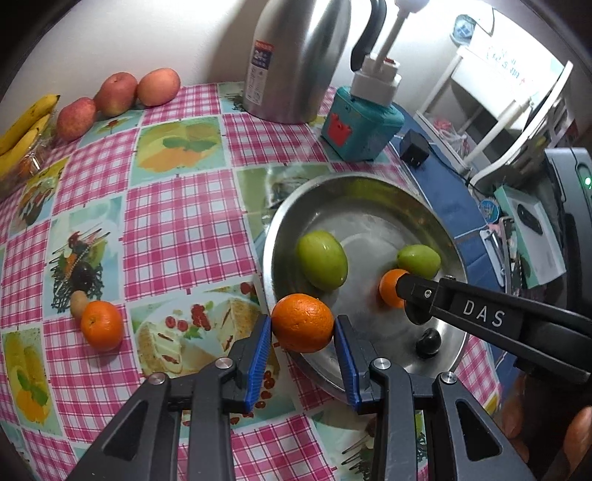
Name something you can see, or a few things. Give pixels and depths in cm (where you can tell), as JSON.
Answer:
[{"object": "steel bowl", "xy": [370, 182], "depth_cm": 23.4}, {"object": "small brown fruit", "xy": [78, 303]}, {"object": "small dark fruit", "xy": [428, 342], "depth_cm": 18.9}, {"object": "teal box", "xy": [360, 125], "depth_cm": 22.4}, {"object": "mandarin", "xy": [101, 325]}, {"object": "steel thermos", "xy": [296, 55]}]

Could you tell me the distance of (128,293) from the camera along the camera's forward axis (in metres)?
0.153

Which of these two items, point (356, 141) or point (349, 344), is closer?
point (349, 344)

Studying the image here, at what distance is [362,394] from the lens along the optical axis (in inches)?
2.42

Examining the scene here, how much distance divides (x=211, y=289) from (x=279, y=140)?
20.6 centimetres

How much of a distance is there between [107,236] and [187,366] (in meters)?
0.148

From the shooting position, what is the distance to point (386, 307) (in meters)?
0.212

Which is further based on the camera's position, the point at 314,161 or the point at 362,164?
the point at 362,164

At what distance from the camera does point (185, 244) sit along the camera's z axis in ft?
0.604

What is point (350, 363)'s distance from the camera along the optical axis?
0.075m

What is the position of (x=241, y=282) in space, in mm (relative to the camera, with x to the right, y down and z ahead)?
(-49, 19, 185)

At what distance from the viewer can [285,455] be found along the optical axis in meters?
0.132

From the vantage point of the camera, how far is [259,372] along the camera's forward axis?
78 mm

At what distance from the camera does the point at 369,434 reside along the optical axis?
0.492 feet

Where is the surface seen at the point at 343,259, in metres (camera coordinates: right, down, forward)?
(0.035, -0.001, 0.180)

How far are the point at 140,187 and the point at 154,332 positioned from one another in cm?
15.3

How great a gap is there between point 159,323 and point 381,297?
204 millimetres

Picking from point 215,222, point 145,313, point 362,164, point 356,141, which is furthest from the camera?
point 362,164
